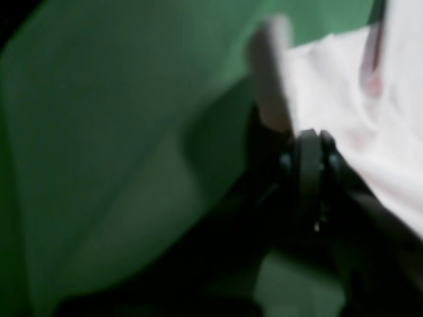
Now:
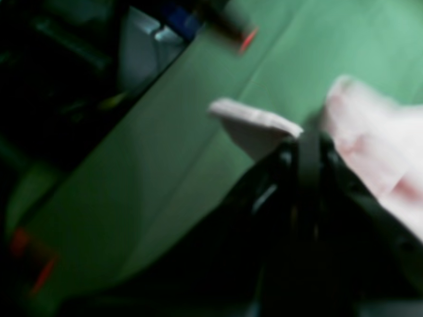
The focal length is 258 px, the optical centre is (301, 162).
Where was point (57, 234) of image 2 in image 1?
out of view
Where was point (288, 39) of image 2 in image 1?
out of view
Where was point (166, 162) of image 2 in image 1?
[87, 132]
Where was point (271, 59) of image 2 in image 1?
out of view
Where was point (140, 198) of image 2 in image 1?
[28, 212]
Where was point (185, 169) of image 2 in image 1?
[132, 151]
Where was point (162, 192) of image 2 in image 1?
[78, 201]
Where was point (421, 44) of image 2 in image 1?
out of view
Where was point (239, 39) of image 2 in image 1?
out of view
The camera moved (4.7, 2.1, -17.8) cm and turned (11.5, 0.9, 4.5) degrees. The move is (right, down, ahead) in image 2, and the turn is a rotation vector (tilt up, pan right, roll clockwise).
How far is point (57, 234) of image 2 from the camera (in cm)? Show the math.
Same point in image 1: out of view, so can't triangulate
Depth by eye ~ 26.7 cm
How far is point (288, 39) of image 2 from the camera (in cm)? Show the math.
Same point in image 1: out of view, so can't triangulate
Depth by eye ~ 40.8 cm
